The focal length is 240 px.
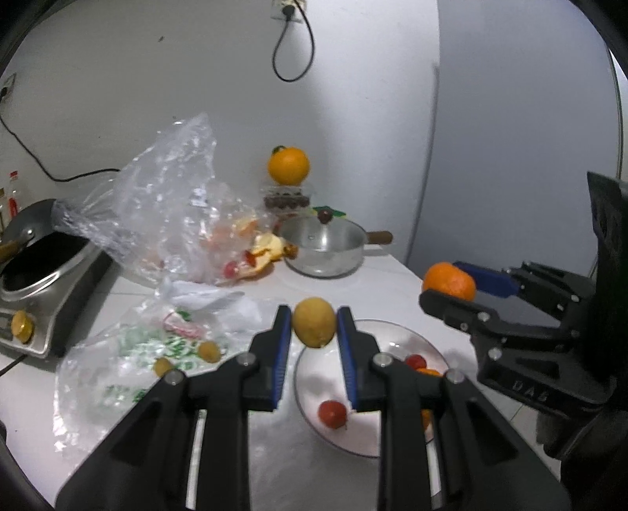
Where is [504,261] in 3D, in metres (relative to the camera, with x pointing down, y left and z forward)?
(0.017, -0.417, 0.397)

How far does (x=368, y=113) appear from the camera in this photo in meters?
0.621

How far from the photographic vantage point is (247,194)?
2.012 ft

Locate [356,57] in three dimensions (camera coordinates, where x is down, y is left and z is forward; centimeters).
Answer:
(-57.4, -12.9, 51.9)

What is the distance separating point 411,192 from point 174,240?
2.581 ft

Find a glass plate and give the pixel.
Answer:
(392,334)

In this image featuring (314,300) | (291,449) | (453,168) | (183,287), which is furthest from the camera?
(453,168)

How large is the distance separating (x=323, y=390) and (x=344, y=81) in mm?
716

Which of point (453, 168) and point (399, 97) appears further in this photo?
point (399, 97)

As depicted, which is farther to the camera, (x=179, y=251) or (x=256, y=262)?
(x=256, y=262)

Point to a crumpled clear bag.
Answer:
(168, 212)

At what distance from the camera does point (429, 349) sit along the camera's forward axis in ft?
0.818

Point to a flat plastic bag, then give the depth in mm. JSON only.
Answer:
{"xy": [129, 353], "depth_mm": 220}

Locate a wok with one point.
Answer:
(41,216)

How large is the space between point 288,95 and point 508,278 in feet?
2.035

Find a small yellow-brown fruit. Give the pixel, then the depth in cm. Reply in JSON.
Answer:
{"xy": [314, 322], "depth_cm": 10.7}

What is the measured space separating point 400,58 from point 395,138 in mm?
296

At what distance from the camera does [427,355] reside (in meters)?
0.247

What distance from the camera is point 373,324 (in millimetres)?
285

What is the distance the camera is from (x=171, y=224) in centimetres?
31.1

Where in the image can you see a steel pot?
(325, 245)

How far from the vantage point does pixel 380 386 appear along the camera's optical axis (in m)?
0.067

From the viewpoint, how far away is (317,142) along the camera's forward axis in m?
0.617
